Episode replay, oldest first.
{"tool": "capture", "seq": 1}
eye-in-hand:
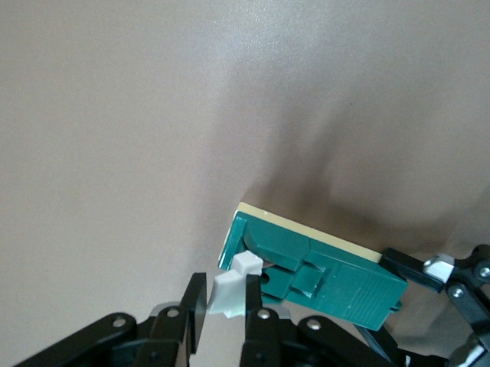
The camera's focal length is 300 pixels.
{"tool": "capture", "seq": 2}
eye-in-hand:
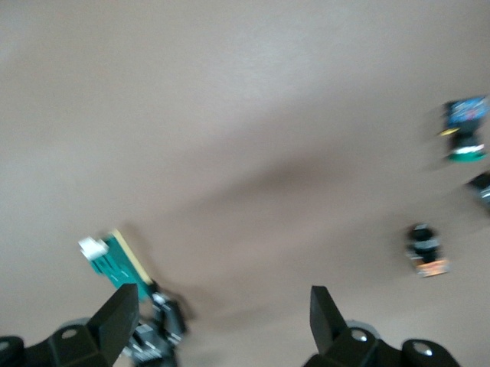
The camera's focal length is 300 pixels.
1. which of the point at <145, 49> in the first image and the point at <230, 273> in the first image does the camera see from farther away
The point at <145, 49> in the first image
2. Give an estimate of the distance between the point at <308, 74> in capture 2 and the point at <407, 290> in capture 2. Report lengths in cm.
About 36.9 centimetres
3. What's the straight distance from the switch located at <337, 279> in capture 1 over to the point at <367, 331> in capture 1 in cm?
About 5.6 centimetres
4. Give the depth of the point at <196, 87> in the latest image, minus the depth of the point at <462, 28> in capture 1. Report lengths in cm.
24.6 centimetres
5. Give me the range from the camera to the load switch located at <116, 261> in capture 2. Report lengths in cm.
About 45.7 centimetres
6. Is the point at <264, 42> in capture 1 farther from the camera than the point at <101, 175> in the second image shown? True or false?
False
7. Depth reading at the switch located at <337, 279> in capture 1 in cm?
About 18.6 centimetres
